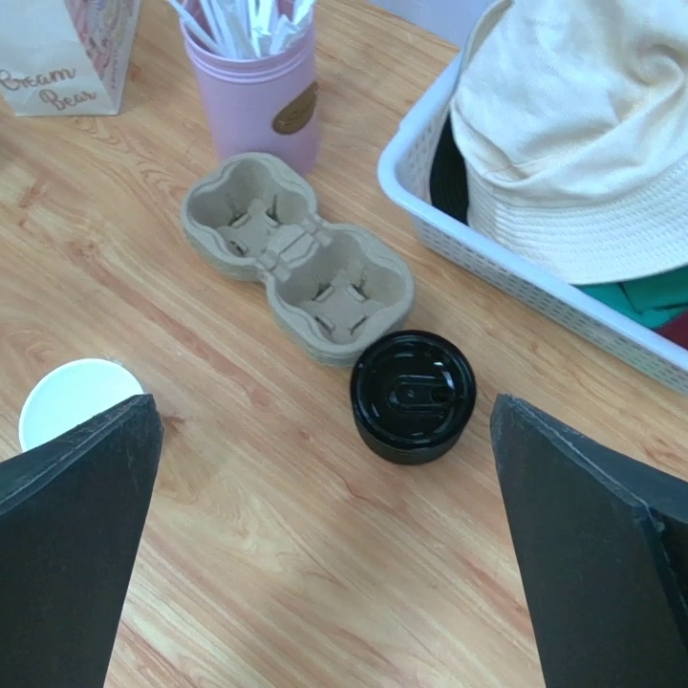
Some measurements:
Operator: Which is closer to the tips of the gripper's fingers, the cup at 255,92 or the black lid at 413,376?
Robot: black lid
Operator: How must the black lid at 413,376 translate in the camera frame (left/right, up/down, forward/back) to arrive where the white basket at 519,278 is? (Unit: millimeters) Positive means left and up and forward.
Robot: -88, +76, +26
